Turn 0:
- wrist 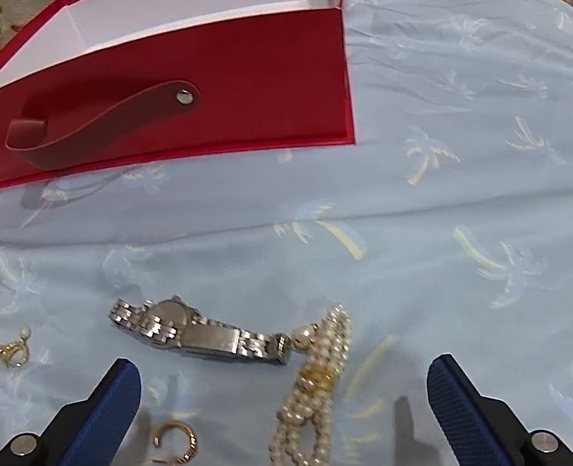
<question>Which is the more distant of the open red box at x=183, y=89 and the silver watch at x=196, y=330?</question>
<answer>the open red box</answer>
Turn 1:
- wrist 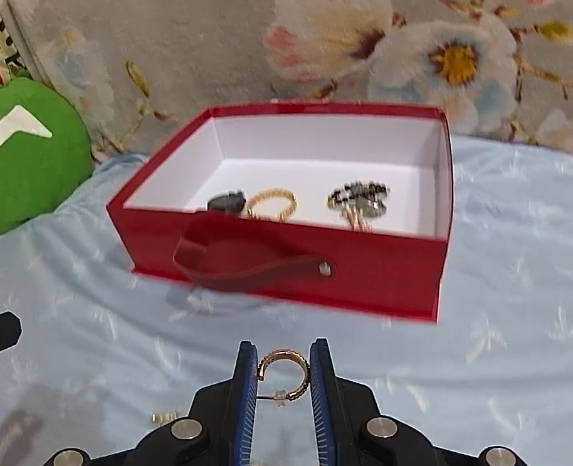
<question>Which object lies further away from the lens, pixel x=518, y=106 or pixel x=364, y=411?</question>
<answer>pixel x=518, y=106</answer>
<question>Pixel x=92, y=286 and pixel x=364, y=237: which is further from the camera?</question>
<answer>pixel x=92, y=286</answer>
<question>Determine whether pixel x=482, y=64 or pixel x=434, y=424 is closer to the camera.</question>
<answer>pixel x=434, y=424</answer>
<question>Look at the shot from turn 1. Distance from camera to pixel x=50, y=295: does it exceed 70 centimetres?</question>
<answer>no</answer>
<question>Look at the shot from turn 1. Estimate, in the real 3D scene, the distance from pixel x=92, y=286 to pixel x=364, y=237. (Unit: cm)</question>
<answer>30.7 centimetres</answer>
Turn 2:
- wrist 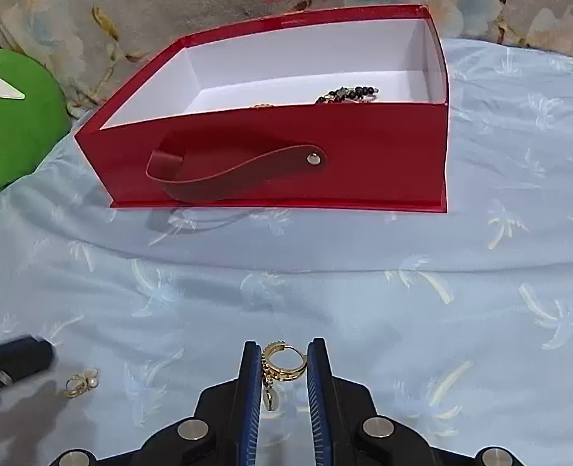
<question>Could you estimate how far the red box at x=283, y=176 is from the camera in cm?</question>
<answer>29.9 centimetres</answer>
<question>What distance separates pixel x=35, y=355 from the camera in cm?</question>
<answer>16.3 centimetres</answer>
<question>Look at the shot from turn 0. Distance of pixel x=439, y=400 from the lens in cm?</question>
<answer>9.8 centimetres</answer>
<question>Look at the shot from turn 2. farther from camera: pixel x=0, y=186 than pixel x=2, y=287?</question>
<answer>yes</answer>
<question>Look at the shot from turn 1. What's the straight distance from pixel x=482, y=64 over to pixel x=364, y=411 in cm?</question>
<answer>51.3 centimetres</answer>
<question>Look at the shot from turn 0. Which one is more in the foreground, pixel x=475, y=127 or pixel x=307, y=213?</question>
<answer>pixel x=307, y=213</answer>
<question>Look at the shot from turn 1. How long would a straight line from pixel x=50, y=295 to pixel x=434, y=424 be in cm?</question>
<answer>41.2 centimetres</answer>
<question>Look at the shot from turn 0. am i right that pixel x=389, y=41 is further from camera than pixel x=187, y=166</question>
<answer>yes</answer>
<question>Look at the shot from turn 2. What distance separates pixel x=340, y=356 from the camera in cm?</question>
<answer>20.3 centimetres</answer>
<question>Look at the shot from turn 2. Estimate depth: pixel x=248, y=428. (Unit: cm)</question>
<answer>7.6 centimetres</answer>
